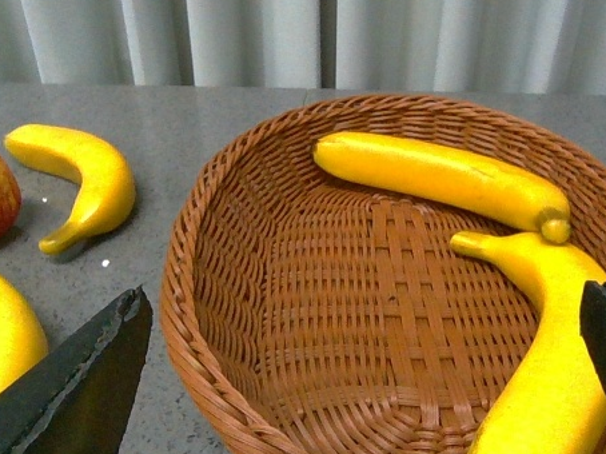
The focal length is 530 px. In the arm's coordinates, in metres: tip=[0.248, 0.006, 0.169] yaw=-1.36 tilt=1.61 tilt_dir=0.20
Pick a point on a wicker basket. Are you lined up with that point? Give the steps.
Wicker basket: at (279, 253)
Going straight down, the gripper lands: below the image
Error right in the image ~ -0.028 m
Error up in the image ~ 0.203 m
Image right, in the arm's axes = (cos(yaw), sin(yaw)) = (cos(-1.36), sin(-1.36)) = (0.209, -0.978)
Image up, in the arm's axes = (-sin(yaw), cos(yaw)) = (0.978, 0.209)
Move = error right * image right + error up * image up = -0.028 * (0.209, -0.978) + 0.203 * (0.978, 0.209) = (0.193, 0.070) m
Goal = tip + move = (0.248, 0.006) + (0.193, 0.070) = (0.441, 0.076) m
Length of the move = sqrt(0.193**2 + 0.070**2) = 0.205 m
Lined up (within 0.02 m)? 0.205 >= 0.02, so no
